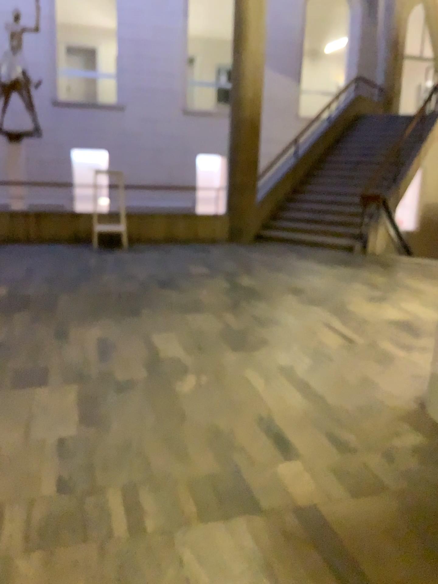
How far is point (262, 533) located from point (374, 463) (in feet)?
2.53

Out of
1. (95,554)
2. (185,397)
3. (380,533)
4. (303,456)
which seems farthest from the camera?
(185,397)

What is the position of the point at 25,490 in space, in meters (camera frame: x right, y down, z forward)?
(-0.82, 0.87, 2.10)

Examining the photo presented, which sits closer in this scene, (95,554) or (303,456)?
(95,554)

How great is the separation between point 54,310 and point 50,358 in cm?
114

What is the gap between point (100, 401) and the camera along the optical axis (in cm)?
288

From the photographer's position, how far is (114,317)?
4406 mm

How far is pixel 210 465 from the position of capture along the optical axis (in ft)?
7.59

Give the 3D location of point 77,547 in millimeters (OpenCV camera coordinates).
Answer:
(-512, 955, 1808)

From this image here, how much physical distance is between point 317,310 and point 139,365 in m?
2.10

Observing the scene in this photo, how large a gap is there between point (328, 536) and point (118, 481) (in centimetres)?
91

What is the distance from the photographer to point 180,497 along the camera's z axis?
6.85 ft

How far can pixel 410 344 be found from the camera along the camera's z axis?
158 inches

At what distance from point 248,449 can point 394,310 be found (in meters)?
2.95

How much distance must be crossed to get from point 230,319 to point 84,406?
194 centimetres

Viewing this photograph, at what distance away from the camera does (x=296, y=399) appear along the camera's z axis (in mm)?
3018

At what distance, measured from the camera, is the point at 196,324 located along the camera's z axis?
4.34 meters

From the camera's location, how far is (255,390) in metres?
3.12

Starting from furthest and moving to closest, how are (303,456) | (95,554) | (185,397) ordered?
(185,397), (303,456), (95,554)

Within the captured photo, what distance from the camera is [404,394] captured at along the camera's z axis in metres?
3.13

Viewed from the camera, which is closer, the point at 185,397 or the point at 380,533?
the point at 380,533

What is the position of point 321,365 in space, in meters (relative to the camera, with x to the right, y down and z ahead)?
(0.74, 0.57, 3.55)
